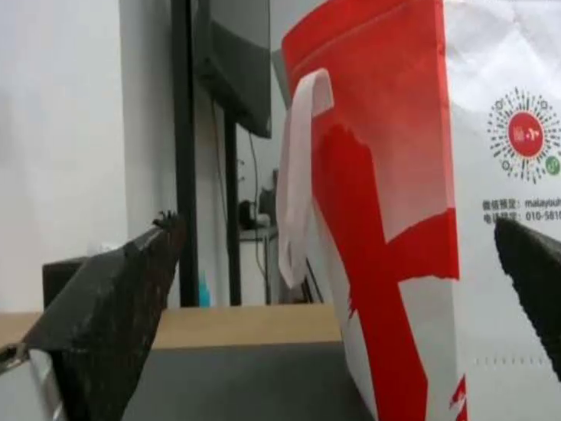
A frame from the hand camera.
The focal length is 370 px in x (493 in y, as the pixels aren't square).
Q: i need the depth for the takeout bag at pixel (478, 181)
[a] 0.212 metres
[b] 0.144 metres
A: [a]
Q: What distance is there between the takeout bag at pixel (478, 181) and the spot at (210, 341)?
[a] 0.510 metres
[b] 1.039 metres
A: [a]
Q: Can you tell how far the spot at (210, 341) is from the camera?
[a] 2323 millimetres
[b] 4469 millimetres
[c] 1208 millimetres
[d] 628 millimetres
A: [d]
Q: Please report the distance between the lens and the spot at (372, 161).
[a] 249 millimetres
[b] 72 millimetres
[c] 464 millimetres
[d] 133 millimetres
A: [a]
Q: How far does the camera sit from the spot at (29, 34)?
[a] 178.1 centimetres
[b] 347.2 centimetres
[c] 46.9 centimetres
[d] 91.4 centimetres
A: [d]
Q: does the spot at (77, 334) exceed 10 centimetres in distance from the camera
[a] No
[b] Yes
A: [a]
